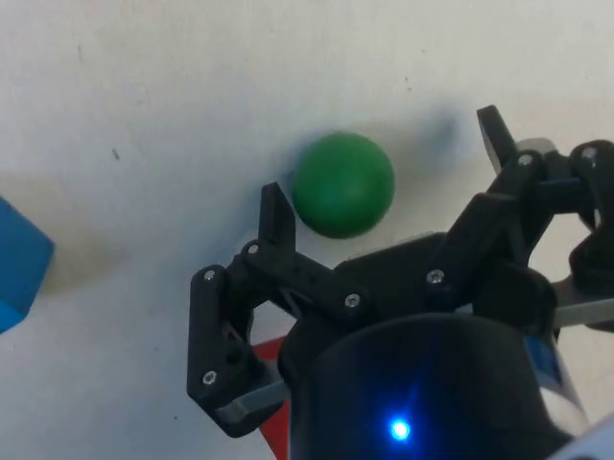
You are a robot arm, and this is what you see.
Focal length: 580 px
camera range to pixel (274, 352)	317 mm
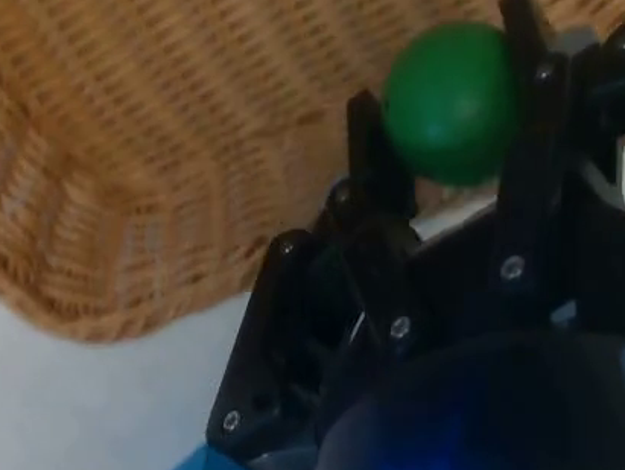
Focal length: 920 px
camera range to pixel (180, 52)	337 mm
